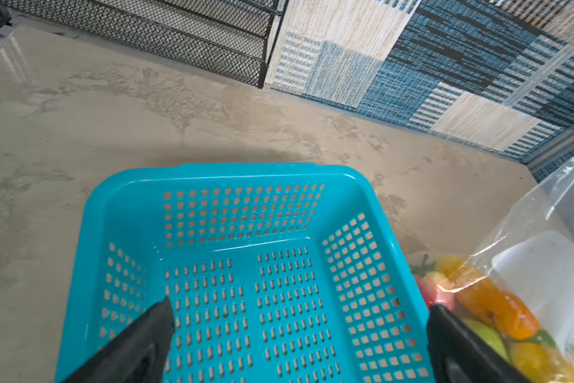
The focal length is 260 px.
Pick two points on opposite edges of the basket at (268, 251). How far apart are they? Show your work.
True size ≈ 26.2 cm
Opposite edges: (71, 287), (416, 287)
Size in pixels = 416 - 71 = 345 px
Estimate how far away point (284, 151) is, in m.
0.427
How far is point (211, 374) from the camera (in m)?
0.239
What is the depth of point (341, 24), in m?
0.455
